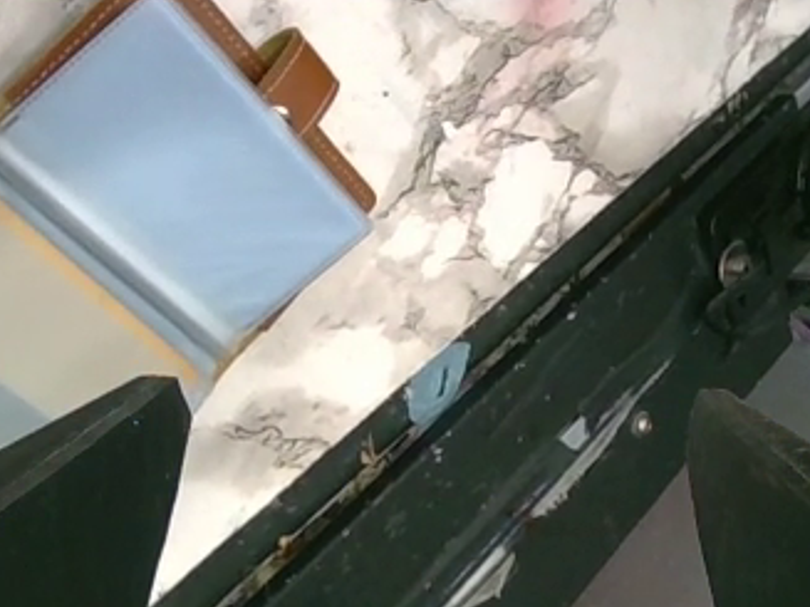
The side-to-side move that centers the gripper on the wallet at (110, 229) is 91 millimeters left.
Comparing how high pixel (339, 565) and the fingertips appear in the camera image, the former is lower.
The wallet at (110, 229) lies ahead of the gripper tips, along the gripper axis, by 101 millimeters.
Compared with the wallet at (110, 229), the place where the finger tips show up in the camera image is lower.
